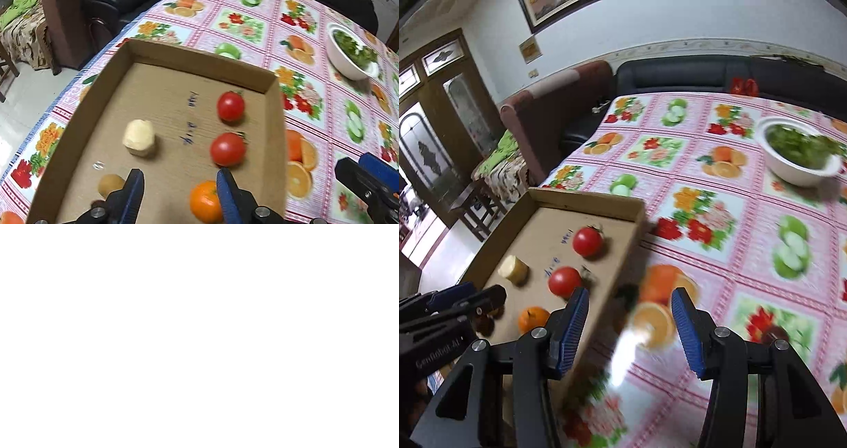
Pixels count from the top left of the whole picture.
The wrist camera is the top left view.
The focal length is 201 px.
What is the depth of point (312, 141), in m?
0.221
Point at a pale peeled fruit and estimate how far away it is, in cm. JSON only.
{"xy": [139, 138], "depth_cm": 17.9}
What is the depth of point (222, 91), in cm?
25.1
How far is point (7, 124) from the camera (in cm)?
109.0
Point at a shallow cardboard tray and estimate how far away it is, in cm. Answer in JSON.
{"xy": [196, 55], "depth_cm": 24.0}
